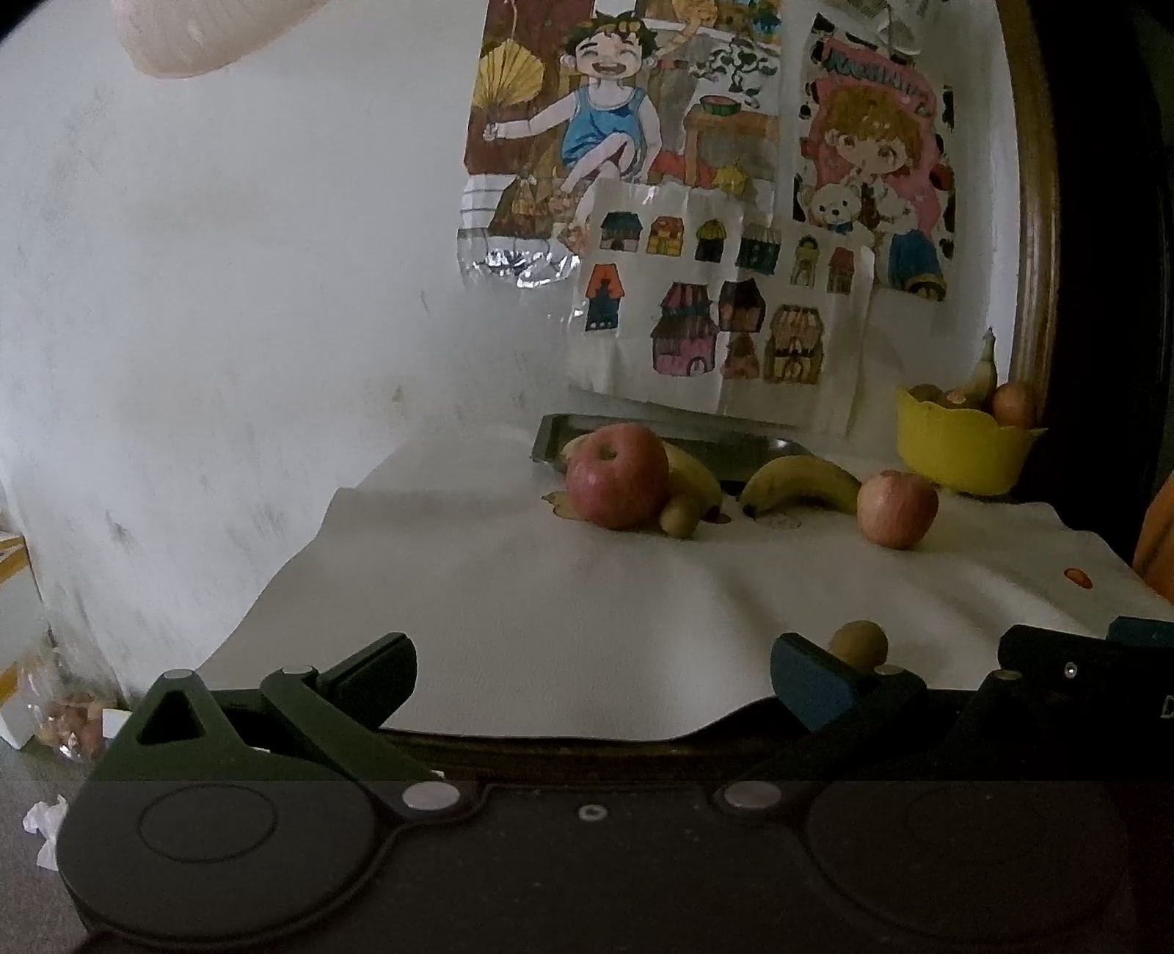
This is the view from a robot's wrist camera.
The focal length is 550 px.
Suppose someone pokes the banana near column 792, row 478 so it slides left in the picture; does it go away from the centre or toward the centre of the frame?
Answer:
toward the centre
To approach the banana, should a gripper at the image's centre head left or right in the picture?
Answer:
right
